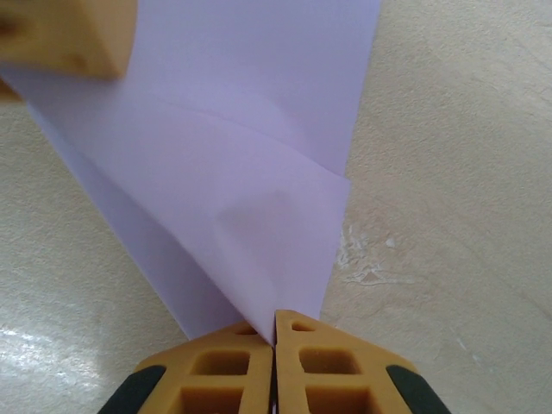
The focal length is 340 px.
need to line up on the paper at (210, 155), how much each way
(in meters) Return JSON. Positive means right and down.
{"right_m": -0.020, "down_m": -0.040}
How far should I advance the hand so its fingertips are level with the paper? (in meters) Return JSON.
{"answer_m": 0.028}
